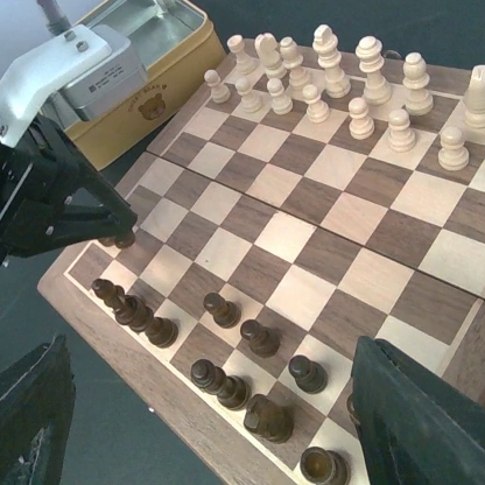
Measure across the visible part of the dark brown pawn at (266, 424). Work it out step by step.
Actual size ~ 1.5 cm
Endpoints: (261, 436), (276, 405)
Apparent size = sqrt((276 - 261)**2 + (436 - 405)**2) = 34 px
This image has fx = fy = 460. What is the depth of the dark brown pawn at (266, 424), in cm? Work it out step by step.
Depth = focal length * actual size / apparent size = 460 * 1.5 / 34 = 20.3 cm
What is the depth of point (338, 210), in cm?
27.8
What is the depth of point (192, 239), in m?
0.32
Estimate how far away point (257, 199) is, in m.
0.31
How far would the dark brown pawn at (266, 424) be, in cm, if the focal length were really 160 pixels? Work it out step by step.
Depth = focal length * actual size / apparent size = 160 * 1.5 / 34 = 7.1 cm
